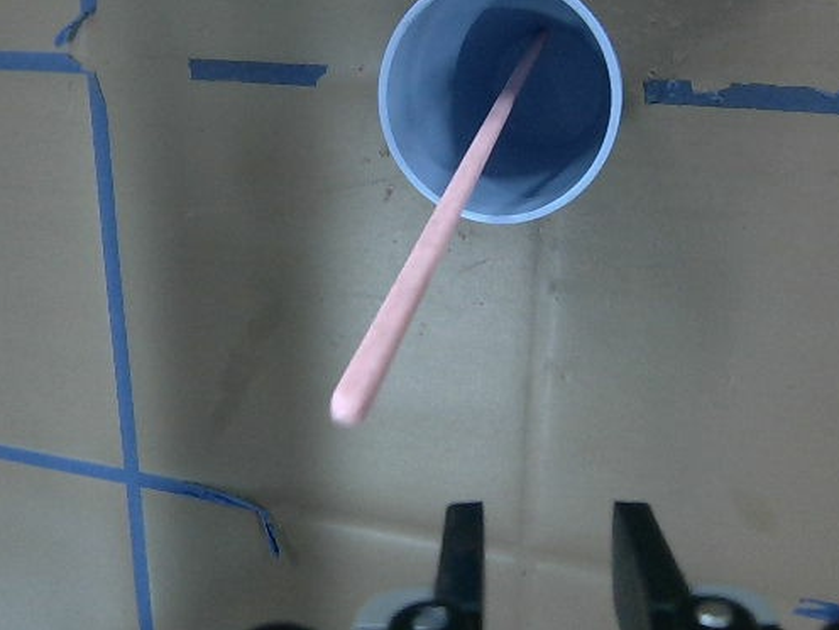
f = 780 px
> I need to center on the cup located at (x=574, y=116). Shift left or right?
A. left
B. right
B.
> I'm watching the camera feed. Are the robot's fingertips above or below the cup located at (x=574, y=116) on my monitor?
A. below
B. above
A.
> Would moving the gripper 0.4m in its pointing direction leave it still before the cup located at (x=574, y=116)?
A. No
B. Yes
A.
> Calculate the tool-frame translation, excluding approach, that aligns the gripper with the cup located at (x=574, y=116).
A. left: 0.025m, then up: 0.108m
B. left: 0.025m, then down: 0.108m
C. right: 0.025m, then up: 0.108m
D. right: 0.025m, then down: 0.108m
C.
